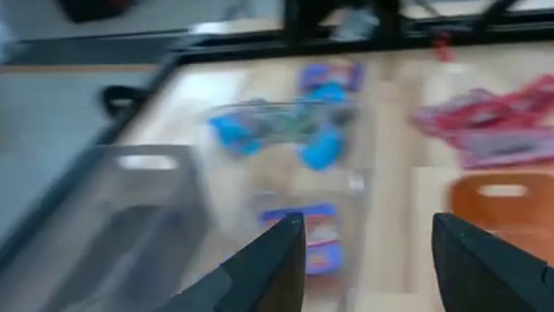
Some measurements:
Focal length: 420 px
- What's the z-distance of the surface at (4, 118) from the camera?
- Approximately 2.912 m.
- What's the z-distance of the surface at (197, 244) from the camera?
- Approximately 0.423 m.
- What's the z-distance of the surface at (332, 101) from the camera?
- Approximately 0.570 m.
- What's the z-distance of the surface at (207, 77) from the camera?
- Approximately 0.722 m.
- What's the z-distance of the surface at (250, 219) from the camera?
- Approximately 0.443 m.
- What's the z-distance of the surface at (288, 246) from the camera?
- Approximately 0.085 m.
